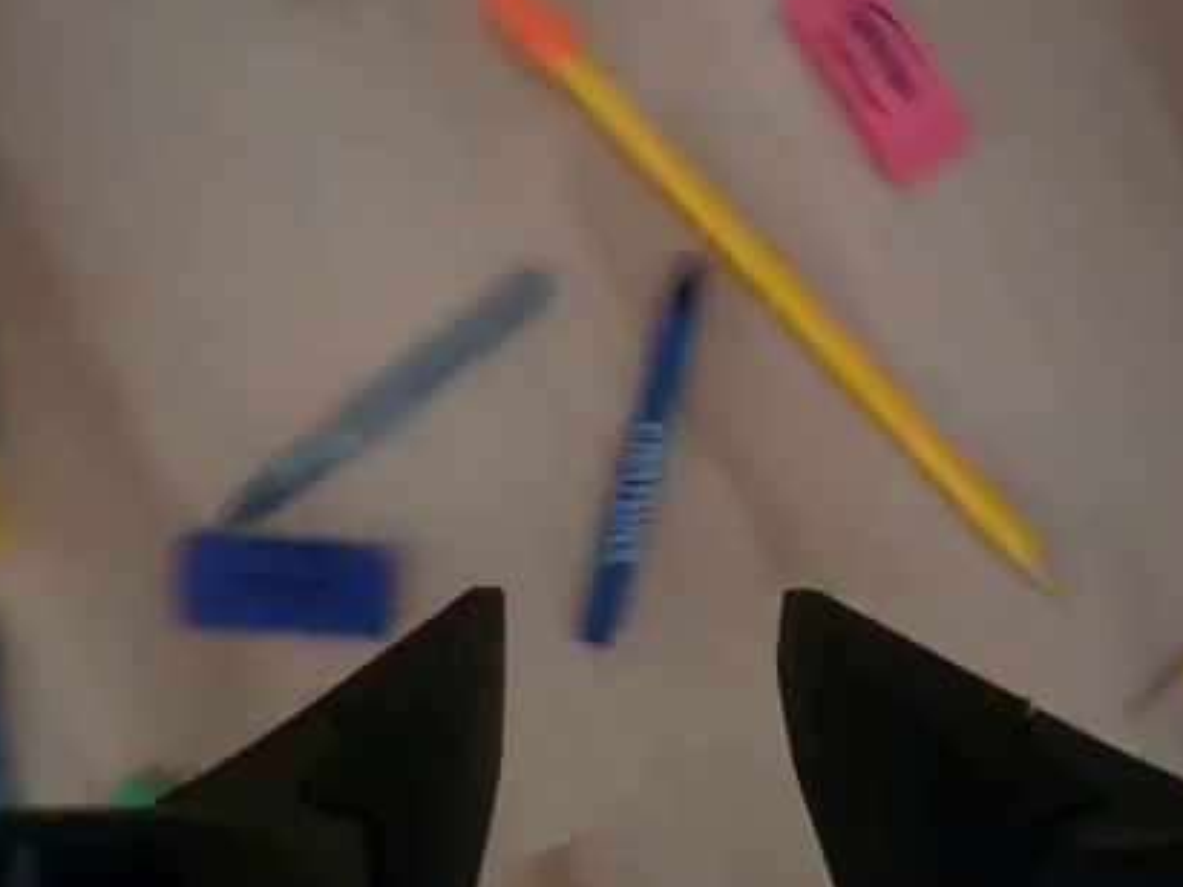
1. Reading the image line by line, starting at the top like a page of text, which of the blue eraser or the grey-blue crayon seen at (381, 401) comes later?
the blue eraser
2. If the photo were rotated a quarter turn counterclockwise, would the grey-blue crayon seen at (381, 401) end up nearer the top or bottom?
bottom
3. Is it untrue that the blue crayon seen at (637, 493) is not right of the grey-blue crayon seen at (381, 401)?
yes
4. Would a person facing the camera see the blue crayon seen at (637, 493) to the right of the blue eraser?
no
